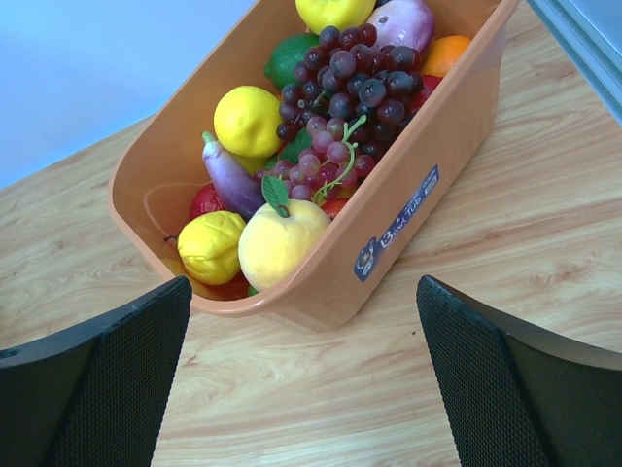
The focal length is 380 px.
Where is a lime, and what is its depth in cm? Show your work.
Position in the image: (293, 58)
Edge pixels: (274, 83), (303, 33)
Apparent span = sqrt((303 - 274)^2 + (83 - 33)^2) = 58 px
Real span ≈ 6.0 cm
Depth = focal length * real span / apparent span = 380 * 6.0 / 58 = 39.3 cm
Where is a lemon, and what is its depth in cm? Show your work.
Position in the image: (248, 119)
Edge pixels: (247, 86), (247, 160)
Apparent span = 160 - 86 = 74 px
Real span ≈ 7.3 cm
Depth = focal length * real span / apparent span = 380 * 7.3 / 74 = 37.5 cm
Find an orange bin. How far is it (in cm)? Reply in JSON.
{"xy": [408, 208], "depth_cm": 32.7}
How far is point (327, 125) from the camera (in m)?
0.322
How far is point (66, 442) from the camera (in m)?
0.073
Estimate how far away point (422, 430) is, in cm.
32.0
